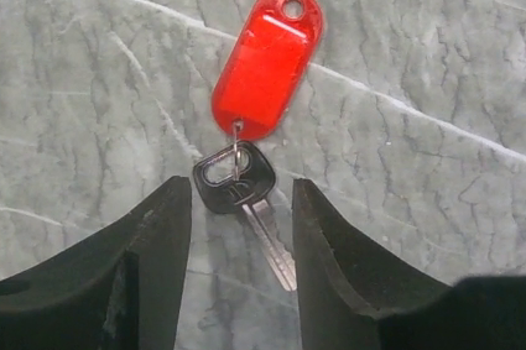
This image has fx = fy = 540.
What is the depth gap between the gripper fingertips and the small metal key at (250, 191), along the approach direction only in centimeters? about 1.2 centimeters
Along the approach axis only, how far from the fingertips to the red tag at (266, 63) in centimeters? about 3.7 centimeters
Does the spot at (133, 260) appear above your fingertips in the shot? no
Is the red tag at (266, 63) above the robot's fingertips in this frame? yes
